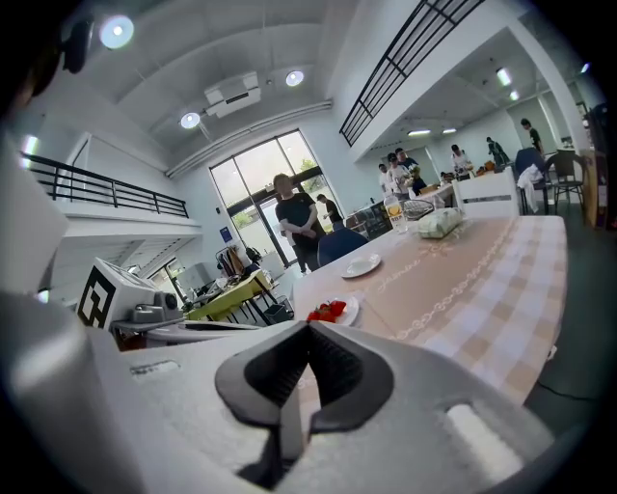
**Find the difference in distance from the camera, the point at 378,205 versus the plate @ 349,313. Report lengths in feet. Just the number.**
10.6

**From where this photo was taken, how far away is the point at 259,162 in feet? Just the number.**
13.8

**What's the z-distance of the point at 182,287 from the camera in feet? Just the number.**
11.4

